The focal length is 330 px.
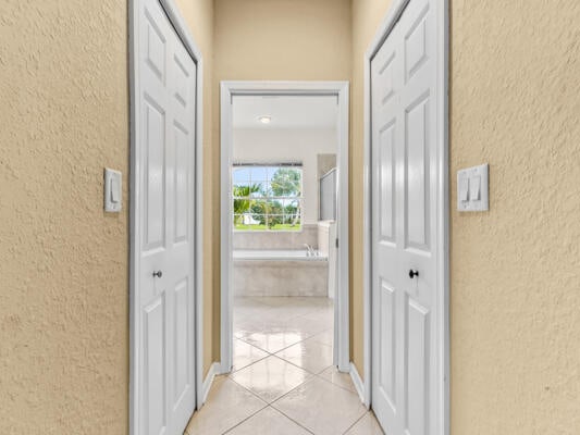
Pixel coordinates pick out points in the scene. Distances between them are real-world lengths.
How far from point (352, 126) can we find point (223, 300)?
136 centimetres

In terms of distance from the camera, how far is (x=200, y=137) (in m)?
1.75

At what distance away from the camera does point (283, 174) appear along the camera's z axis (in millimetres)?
5139

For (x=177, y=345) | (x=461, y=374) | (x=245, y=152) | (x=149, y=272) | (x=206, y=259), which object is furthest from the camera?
(x=245, y=152)

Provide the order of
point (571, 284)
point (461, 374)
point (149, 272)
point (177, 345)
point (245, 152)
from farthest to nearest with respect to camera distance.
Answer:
1. point (245, 152)
2. point (177, 345)
3. point (149, 272)
4. point (461, 374)
5. point (571, 284)

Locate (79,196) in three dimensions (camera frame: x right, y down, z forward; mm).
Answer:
(-501, -51, 777)

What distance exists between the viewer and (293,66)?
211 centimetres

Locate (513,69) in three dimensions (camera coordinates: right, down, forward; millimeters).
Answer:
(485, -324, 728)

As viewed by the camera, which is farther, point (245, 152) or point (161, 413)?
point (245, 152)

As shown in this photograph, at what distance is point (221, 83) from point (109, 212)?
4.70 ft

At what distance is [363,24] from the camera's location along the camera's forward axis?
6.14 feet

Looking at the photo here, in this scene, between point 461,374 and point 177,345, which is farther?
point 177,345

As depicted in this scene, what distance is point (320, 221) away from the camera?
16.6ft

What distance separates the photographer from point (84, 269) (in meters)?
0.79

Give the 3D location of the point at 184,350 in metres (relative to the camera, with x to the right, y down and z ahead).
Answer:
(-0.50, 0.63, 1.55)

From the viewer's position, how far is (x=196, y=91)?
1733 millimetres

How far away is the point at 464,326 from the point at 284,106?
3.63 metres

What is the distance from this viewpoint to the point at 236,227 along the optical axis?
201 inches

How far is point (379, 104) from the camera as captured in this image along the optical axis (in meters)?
1.64

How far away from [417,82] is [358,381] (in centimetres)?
160

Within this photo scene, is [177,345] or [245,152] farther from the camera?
[245,152]

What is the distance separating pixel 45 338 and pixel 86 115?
51cm

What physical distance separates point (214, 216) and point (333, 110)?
2.81 meters
